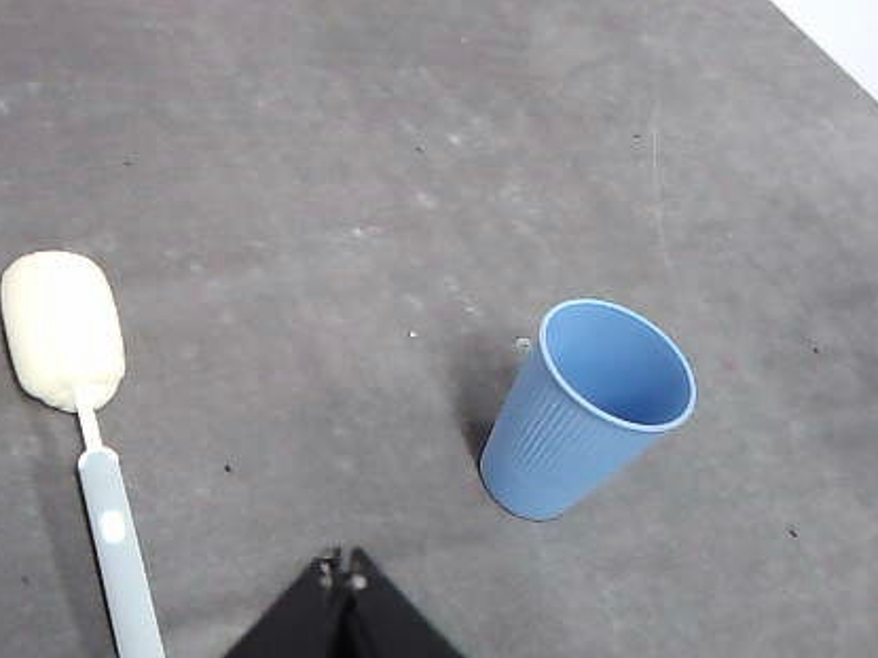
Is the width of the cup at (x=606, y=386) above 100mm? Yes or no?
No
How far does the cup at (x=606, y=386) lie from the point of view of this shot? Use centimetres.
About 51.3cm
